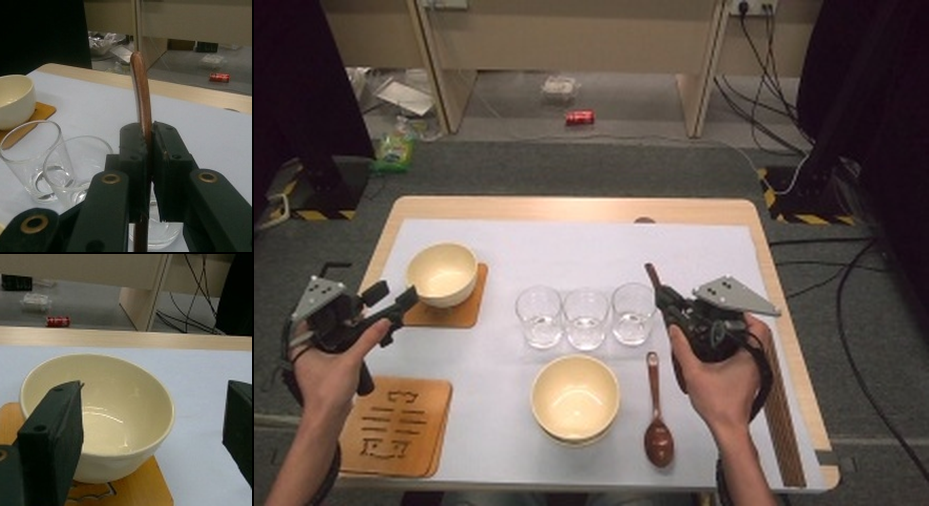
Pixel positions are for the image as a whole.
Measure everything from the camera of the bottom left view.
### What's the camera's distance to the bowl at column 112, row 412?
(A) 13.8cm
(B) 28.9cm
B

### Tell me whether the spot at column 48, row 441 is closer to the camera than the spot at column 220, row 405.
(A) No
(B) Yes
B

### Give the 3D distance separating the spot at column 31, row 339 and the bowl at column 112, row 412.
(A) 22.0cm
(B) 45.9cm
A

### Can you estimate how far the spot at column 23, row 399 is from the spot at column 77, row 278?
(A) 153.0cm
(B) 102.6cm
A

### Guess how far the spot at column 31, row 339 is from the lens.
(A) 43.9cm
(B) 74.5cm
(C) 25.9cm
A

